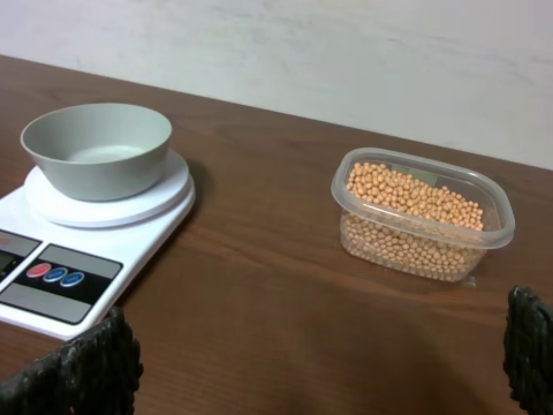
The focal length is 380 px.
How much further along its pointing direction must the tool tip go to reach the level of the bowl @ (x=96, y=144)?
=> 299 mm.
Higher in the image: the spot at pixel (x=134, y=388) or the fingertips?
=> The fingertips.
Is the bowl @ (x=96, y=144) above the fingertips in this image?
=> Yes.
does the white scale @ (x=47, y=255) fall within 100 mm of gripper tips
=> No.
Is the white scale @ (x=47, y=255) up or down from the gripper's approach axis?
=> Down.
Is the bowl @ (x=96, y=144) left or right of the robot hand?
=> Left.
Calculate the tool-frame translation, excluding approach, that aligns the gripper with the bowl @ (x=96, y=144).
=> 219 mm to the left and 30 mm down.
